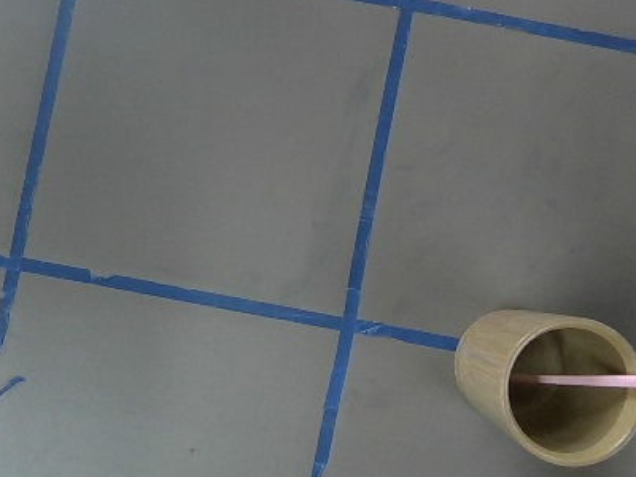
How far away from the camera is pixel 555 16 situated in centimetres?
54.8

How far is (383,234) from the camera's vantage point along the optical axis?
0.540 meters

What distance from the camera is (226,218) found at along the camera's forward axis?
540 millimetres

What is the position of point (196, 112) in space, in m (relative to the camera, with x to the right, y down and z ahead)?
(-0.089, -0.092, 0.543)

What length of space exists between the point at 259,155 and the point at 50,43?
0.567 feet

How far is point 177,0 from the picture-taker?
545 millimetres

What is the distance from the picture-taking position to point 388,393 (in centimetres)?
53.5

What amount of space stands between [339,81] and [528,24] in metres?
0.145

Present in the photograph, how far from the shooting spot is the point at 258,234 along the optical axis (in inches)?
21.25

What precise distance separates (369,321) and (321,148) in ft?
0.431

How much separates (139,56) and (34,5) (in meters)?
0.085

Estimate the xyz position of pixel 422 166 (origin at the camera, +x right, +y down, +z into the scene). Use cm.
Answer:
(7.6, -5.3, 54.2)

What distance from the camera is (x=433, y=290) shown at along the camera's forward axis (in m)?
0.539

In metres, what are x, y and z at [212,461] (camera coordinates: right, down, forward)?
(-0.077, 0.163, 0.532)

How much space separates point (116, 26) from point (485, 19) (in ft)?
0.883

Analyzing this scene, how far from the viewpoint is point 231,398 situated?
534 mm

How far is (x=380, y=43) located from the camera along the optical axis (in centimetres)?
54.6

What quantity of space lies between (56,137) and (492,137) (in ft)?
1.042
